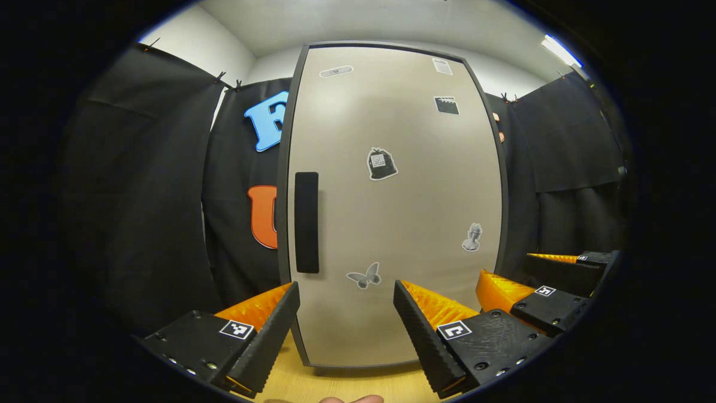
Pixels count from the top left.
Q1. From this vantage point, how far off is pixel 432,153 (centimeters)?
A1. Roughly 24.7 cm

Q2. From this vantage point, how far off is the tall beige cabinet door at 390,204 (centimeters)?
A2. Roughly 24.0 cm

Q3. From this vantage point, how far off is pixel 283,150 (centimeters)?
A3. Roughly 23.7 cm

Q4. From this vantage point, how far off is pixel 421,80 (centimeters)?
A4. Roughly 25.1 cm

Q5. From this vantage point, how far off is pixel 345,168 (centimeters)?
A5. Roughly 23.9 cm

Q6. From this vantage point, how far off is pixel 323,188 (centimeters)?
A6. Roughly 23.6 cm

